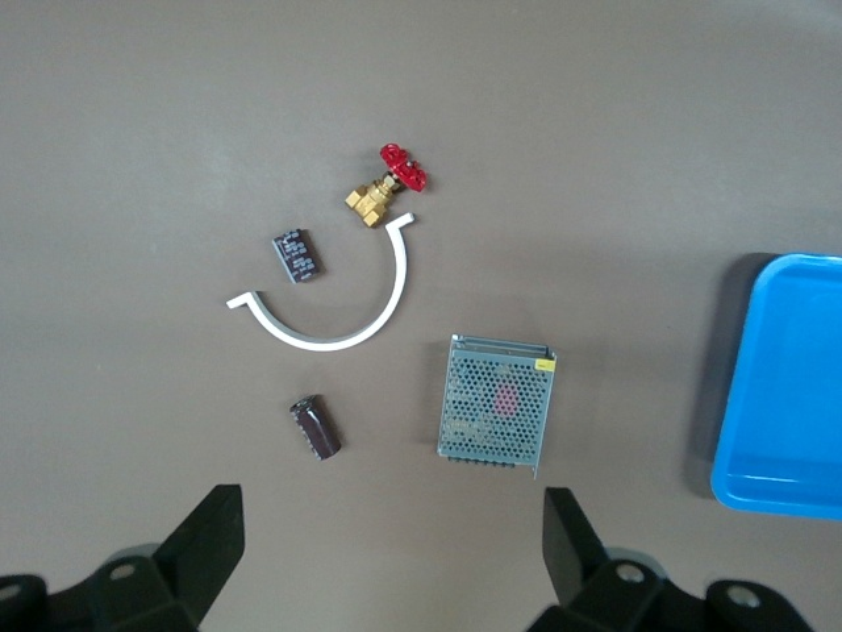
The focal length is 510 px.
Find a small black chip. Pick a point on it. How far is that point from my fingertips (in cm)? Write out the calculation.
Where the fingertips would meet: pixel (393, 514), depth ~ 16.4 cm
Small black chip: pixel (299, 257), depth ~ 48.3 cm
Forward = object depth - fingertip depth = 48.3 - 16.4 = 31.9 cm
Right of the fingertips ~ -10.9 cm
Down from the fingertips ~ -12.3 cm
Total distance = sqrt(forward**2 + right**2 + down**2) = sqrt(31.9**2 + (-10.9)**2 + (-12.3)**2) = 35.9 cm
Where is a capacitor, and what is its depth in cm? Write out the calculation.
Location: (315, 431)
Opposite edges: (302, 398), (331, 456)
Size in pixels = sqrt((331 - 302)**2 + (456 - 398)**2) = 65 px
True size ~ 6.6 cm
Depth = focal length * true size / size in pixels = 510 * 6.6 / 65 = 51.8 cm
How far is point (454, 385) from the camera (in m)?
0.496
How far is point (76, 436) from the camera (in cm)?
55.1
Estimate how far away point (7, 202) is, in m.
0.502
